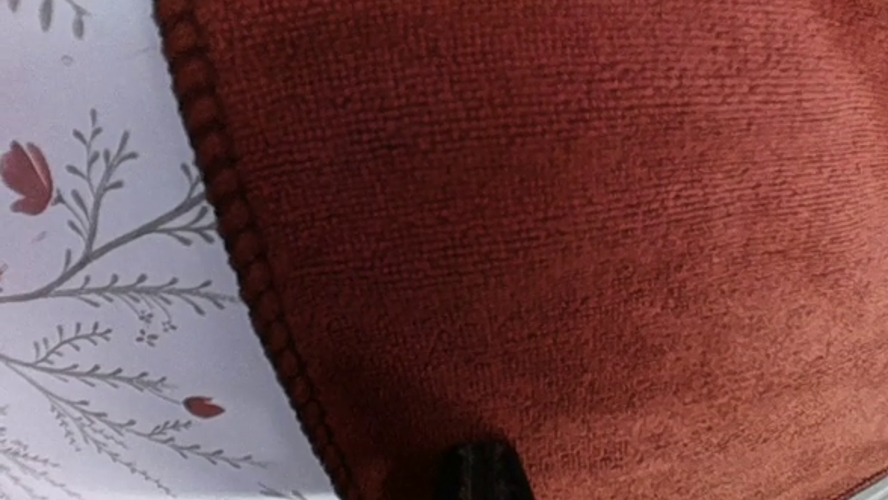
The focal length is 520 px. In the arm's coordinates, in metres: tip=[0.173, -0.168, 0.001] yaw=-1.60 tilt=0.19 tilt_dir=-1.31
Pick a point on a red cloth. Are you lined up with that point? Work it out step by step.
Red cloth: at (579, 138)
Spot straight below the gripper: (480, 463)
Offset right in the image ~ 0.014 m
Offset up in the image ~ 0.065 m
Image right, in the arm's axes = (cos(yaw), sin(yaw)) = (cos(-1.60), sin(-1.60)) = (-0.029, -1.000)
Image up, in the arm's axes = (-sin(yaw), cos(yaw)) = (1.000, -0.029)
Move = offset right * image right + offset up * image up = 0.014 * (-0.029, -1.000) + 0.065 * (1.000, -0.029) = (0.065, -0.016) m
New position = tip + move = (0.173, -0.168) + (0.065, -0.016) = (0.238, -0.184) m
Length of the move = sqrt(0.065**2 + (-0.016)**2) = 0.067 m
Lined up (within 0.02 m)? 0.067 >= 0.02, so no
